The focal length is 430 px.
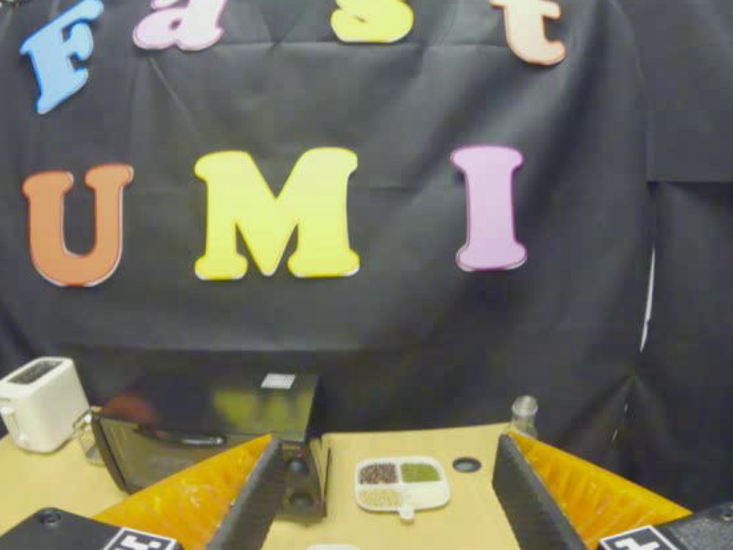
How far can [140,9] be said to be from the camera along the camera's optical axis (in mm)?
761

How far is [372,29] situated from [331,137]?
12.29 inches

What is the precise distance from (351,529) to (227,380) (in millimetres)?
359

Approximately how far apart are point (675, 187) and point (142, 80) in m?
1.263

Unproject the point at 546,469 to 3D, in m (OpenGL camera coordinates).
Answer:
(0.056, -0.071, -0.113)

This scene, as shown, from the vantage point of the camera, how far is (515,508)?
11.2 cm

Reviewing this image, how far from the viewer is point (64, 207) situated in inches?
32.07

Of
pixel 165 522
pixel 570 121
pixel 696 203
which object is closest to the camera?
pixel 165 522

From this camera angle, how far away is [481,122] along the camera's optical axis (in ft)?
2.775

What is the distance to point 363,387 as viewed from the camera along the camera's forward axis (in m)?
0.900

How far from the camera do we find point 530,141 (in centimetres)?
83.4

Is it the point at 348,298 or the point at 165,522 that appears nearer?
the point at 165,522

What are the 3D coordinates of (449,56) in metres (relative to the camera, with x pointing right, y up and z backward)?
(0.177, 0.558, -0.821)

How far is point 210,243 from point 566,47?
3.207 feet

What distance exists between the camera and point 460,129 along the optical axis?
84.7 cm

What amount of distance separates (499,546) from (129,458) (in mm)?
570

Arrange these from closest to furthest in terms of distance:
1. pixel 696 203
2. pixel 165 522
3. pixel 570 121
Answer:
pixel 165 522, pixel 696 203, pixel 570 121

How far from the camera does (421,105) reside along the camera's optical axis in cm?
84.1

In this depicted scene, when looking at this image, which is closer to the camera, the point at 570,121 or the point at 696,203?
the point at 696,203

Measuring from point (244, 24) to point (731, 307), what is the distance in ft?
4.179

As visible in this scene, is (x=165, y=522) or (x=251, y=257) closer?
(x=165, y=522)

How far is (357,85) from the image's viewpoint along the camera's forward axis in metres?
0.836

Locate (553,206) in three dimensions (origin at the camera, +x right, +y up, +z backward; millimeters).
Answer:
(409, 174, -869)
